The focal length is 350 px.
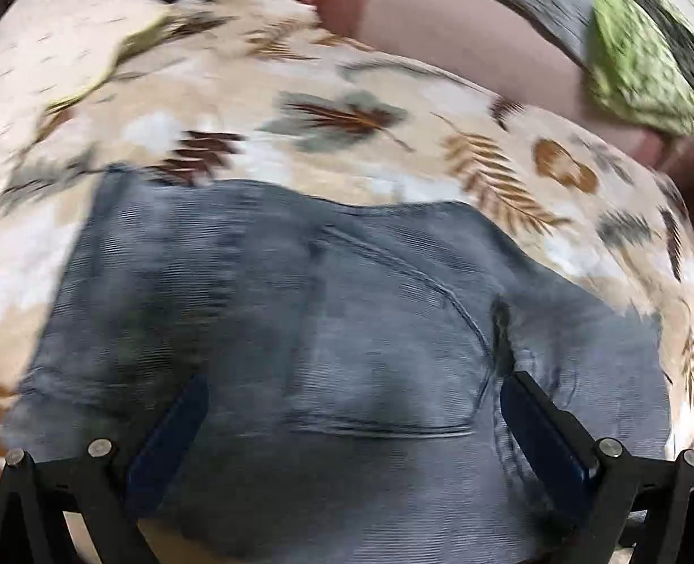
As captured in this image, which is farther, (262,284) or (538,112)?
(538,112)

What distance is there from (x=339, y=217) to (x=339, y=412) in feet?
0.373

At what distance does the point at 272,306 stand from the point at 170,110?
0.201 m

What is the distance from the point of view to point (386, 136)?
31.7 cm

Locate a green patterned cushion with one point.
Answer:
(647, 54)

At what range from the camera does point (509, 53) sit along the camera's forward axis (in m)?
0.465

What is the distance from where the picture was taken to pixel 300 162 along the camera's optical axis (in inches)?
10.60

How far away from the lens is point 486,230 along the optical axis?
10.02 inches

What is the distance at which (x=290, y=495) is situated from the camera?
12.4 cm

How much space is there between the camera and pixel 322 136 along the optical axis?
0.297m

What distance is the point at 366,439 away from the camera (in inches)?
5.87

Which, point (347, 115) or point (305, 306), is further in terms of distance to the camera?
point (347, 115)

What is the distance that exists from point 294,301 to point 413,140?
23.9 cm

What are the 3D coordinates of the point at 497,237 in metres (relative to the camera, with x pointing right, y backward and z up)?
(0.118, -0.253, 0.034)

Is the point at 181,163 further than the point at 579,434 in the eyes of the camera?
Yes

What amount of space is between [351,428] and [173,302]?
0.104m

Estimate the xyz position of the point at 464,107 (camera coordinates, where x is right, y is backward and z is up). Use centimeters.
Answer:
(15.7, -40.7, 23.3)

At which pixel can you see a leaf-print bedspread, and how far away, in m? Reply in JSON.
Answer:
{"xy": [365, 111], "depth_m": 0.337}

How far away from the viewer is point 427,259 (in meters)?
0.234
